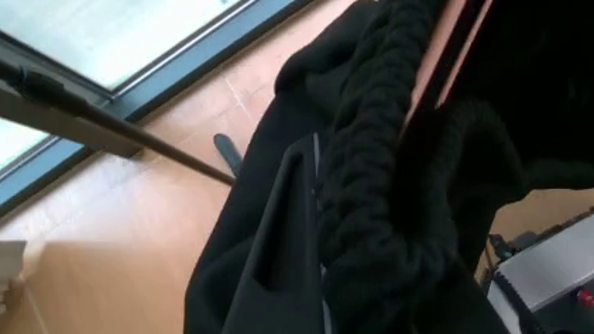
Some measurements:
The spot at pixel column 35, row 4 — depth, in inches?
38.9 in
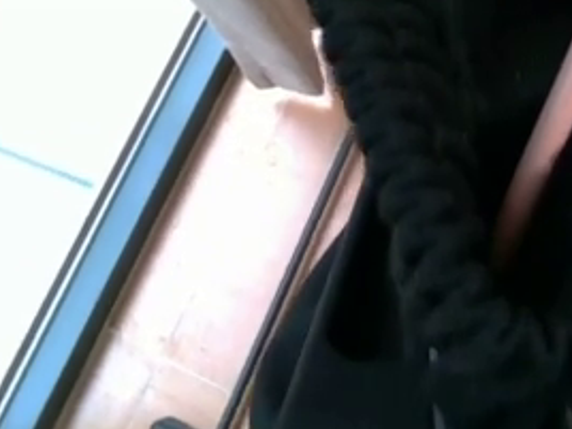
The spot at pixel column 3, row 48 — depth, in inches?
42.6 in
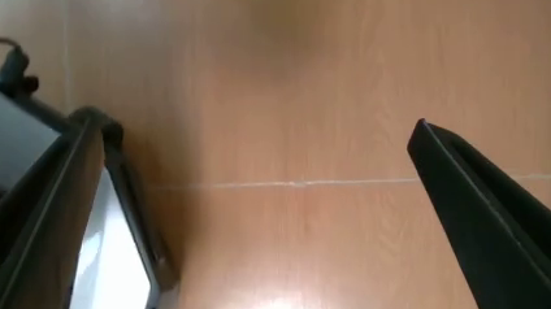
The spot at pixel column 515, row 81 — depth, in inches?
26.7 in
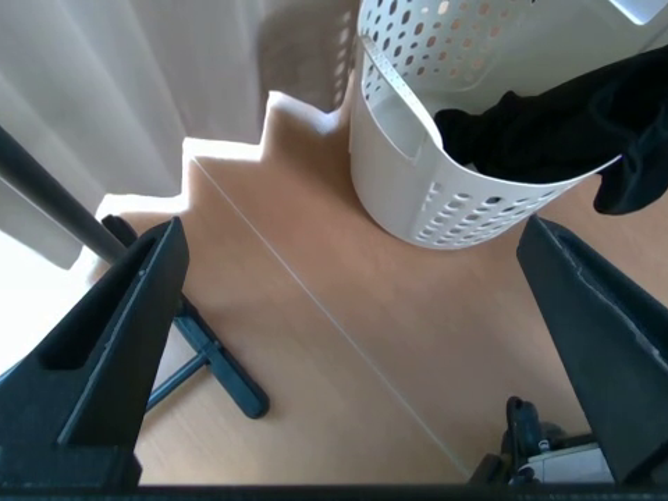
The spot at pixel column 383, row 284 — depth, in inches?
31.4 in
